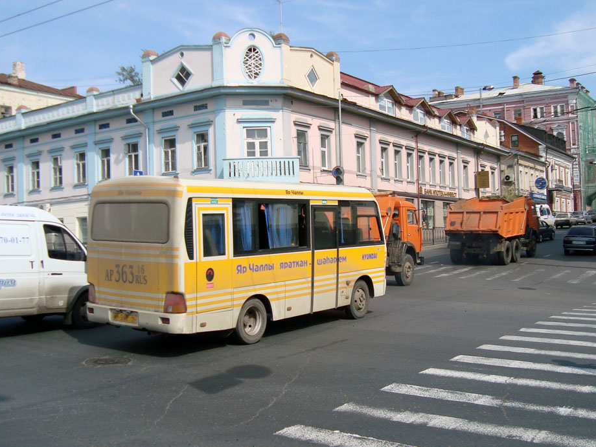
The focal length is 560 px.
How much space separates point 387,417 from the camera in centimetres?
562

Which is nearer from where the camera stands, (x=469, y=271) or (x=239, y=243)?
(x=239, y=243)

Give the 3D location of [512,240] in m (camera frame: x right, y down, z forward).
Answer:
(10.06, 0.81, 26.44)

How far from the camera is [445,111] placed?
140ft

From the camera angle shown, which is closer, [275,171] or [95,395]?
[95,395]

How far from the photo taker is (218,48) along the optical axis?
26174 mm

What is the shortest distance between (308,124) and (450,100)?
51.4 metres

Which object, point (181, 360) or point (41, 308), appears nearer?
point (181, 360)

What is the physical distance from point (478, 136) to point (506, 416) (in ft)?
153

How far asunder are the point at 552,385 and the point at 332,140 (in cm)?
2427

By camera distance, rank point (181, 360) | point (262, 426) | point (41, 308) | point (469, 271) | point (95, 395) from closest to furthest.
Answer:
point (262, 426)
point (95, 395)
point (181, 360)
point (41, 308)
point (469, 271)

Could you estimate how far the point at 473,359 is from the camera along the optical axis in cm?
806

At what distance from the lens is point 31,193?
3504 centimetres

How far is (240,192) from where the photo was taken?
9.11 m

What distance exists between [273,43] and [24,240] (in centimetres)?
1912

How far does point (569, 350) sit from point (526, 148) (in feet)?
201

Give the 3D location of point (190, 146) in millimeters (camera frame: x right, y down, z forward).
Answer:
(-5291, -3788, 27700)

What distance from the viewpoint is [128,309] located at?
852 cm

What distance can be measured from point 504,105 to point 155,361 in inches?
3032

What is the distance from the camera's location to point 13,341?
9.70 meters

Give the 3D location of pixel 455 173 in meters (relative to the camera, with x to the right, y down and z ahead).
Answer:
(12.50, -4.00, 44.76)

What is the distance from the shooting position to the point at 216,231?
858 cm

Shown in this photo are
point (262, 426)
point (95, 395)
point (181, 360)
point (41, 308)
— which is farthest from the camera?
point (41, 308)
